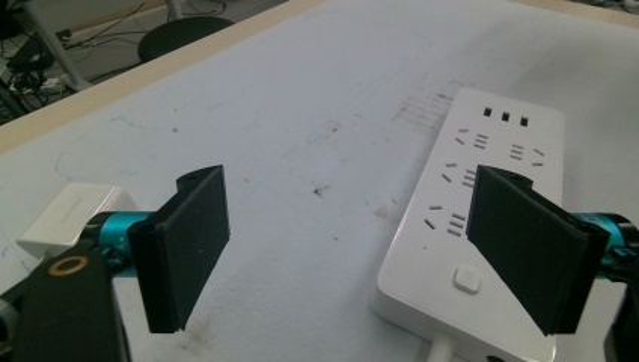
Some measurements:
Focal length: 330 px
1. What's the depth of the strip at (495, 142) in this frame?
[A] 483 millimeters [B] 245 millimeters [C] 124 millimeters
B
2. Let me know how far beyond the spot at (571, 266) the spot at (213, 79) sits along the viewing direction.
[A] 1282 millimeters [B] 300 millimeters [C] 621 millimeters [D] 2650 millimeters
B
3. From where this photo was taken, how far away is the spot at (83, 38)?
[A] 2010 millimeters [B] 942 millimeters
A
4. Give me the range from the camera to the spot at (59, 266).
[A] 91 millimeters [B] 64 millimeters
B
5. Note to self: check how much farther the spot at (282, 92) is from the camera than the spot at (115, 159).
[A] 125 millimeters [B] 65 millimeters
B
